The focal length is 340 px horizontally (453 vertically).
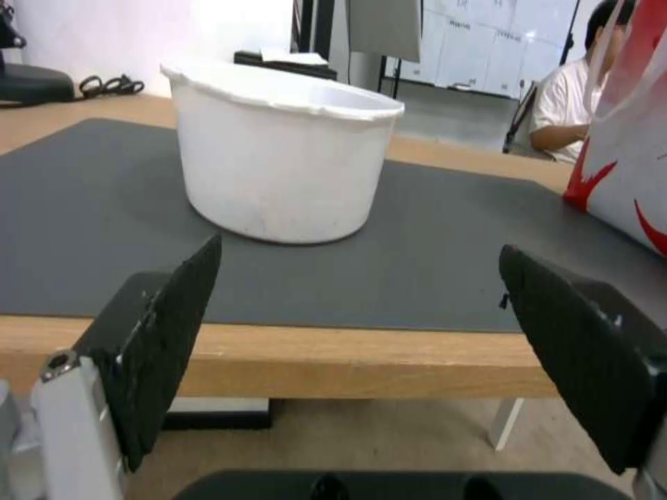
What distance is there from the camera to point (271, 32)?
2.460 feet

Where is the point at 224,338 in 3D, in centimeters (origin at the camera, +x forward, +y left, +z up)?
(20.7, 6.8, -4.1)

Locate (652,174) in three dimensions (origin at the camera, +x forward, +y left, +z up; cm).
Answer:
(42.3, -40.6, 7.2)

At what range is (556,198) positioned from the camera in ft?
1.97

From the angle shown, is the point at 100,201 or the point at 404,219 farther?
the point at 404,219

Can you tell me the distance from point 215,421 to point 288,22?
905 millimetres

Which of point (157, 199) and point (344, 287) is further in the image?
point (157, 199)

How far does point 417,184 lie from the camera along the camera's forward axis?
1.710 feet

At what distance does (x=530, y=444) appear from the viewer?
4.034 feet

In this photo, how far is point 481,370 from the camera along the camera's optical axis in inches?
9.33

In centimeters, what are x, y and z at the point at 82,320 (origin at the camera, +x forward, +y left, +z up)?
(19.8, 15.1, -3.1)

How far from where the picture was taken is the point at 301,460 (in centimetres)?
105.2

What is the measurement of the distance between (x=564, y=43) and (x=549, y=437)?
8.833ft

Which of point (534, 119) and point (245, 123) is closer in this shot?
point (245, 123)

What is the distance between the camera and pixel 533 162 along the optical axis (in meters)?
0.87

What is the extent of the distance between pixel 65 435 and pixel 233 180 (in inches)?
8.86

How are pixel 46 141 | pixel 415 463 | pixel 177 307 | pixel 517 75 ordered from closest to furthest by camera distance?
pixel 177 307 < pixel 46 141 < pixel 415 463 < pixel 517 75

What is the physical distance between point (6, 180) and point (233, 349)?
0.28 m

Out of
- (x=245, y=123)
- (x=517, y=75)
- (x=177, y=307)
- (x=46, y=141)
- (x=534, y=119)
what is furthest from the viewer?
(x=517, y=75)

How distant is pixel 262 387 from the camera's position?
206mm

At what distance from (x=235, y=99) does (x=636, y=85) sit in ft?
1.65

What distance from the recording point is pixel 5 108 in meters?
0.48
